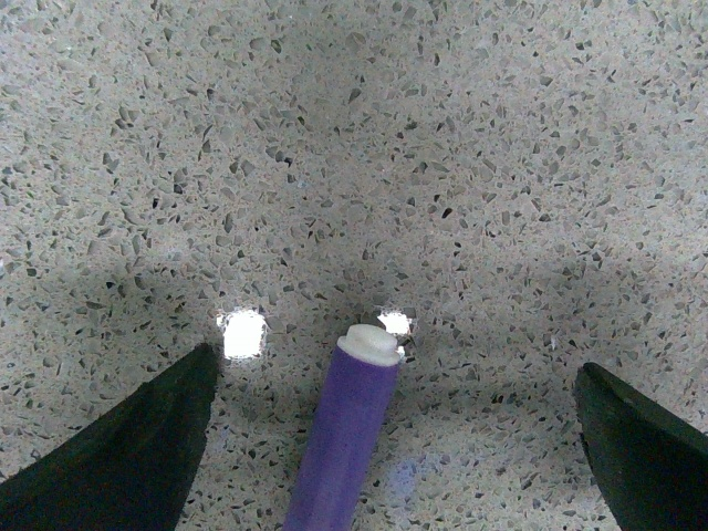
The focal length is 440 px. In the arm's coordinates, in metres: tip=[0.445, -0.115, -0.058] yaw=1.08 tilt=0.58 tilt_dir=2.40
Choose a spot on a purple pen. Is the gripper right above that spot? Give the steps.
Purple pen: pixel (360, 382)
Going straight down, the gripper lands at: (392, 364)
Gap right in the image ≈ -0.008 m
Gap up in the image ≈ -0.004 m
Image right, in the arm's axes = (cos(yaw), sin(yaw)) = (cos(1.08), sin(1.08)) = (0.471, 0.882)
Image up, in the arm's axes = (-sin(yaw), cos(yaw)) = (-0.882, 0.471)
Move = gap right · image right + gap up · image up = -0.008 · (0.471, 0.882) + (-0.004) · (-0.882, 0.471) = (0.000, -0.009) m
Target = tip + move = (0.445, -0.115) + (0.000, -0.009) = (0.445, -0.124) m
Length of the move = √(0.000² + (-0.009)²) = 0.009 m
Lined up (within 0.02 m)? 0.009 < 0.02, so yes
